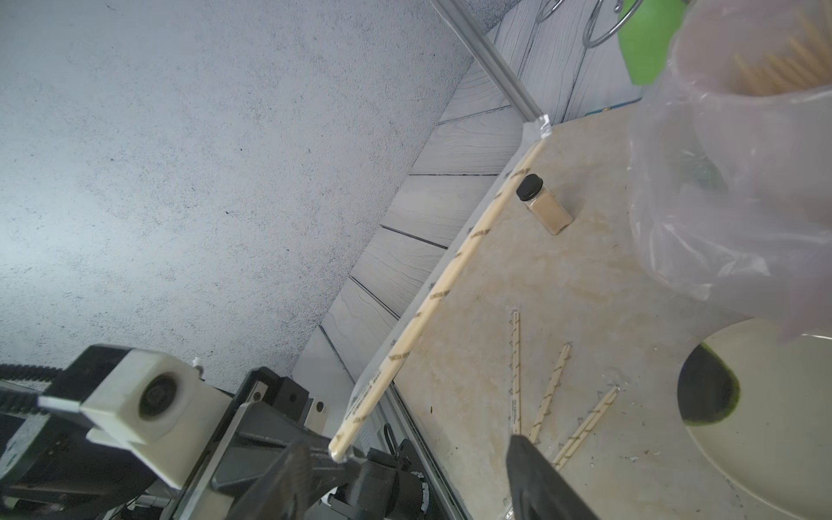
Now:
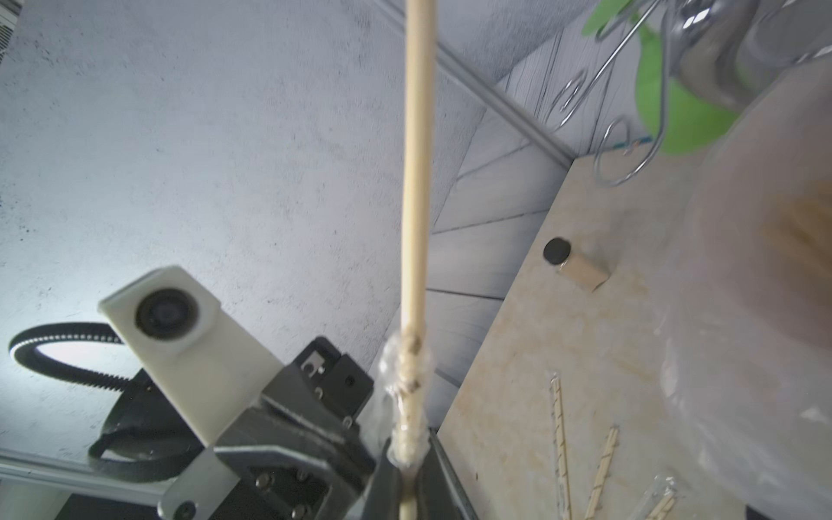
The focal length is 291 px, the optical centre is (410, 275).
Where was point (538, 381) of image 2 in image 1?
[498, 317]
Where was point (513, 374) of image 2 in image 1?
[475, 314]
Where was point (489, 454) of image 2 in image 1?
[444, 387]
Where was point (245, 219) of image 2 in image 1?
[209, 114]
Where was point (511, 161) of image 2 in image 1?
[491, 119]
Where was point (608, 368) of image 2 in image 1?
[565, 296]
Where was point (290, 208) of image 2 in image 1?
[262, 113]
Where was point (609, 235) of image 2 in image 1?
[576, 186]
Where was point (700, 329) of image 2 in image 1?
[672, 145]
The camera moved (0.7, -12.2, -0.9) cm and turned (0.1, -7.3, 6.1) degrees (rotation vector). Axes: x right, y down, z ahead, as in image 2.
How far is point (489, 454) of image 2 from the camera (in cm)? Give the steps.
Same point in image 1: (444, 387)
Lens distortion: small, but non-square pixels can throw off triangulation
Estimated depth: about 53.8 cm
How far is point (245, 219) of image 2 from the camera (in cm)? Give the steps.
Same point in image 1: (209, 114)
Lens distortion: small, but non-square pixels can throw off triangulation
Estimated depth: about 54.3 cm
